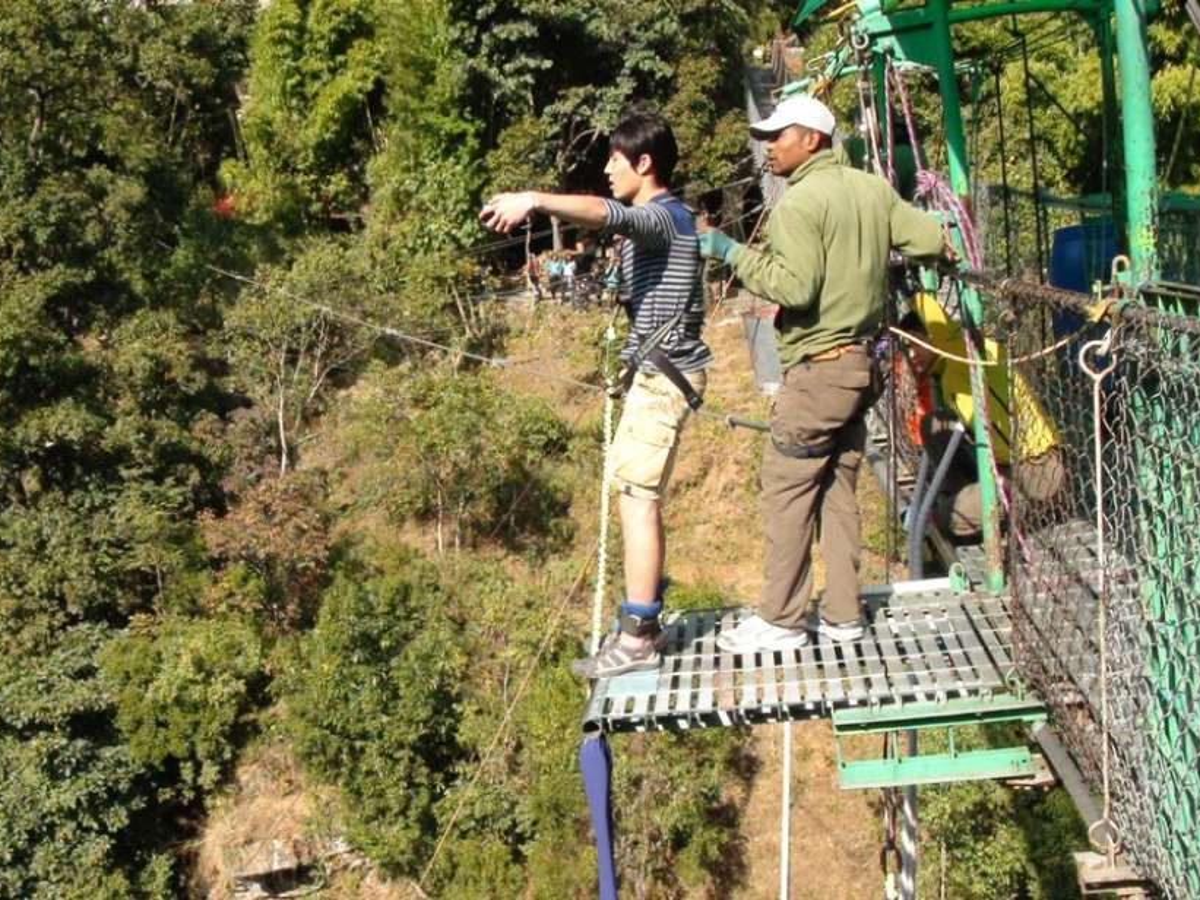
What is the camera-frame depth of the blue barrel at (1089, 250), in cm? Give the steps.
Edge pixels: (1085, 220), (1085, 293)
Physical span across the view ≈ 27.6 cm
Span in pixels = 293 - 220 = 73 px
Focal length ≈ 1390 px
Distance from the camera = focal length · physical span / span in pixels = 1390 · 27.6 / 73 = 525.5 cm
